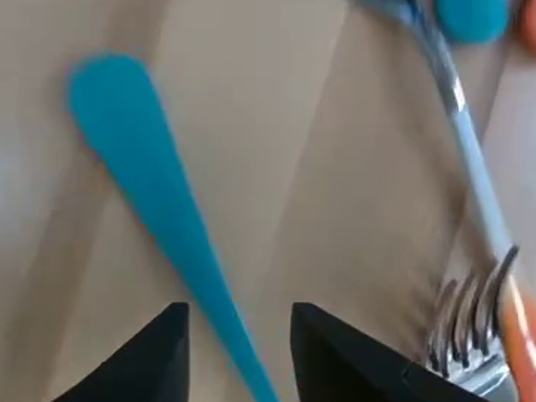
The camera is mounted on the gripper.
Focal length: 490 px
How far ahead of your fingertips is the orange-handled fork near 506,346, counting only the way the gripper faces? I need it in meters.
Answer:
0.029 meters.
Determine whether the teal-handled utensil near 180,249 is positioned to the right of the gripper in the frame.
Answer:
No.
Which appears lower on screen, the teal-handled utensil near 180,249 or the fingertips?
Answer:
The fingertips.
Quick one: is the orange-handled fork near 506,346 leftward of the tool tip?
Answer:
No.
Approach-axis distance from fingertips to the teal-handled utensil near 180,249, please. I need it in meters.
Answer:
0.019 meters.
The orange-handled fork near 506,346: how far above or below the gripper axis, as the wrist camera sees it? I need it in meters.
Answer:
Down by 0.022 meters.
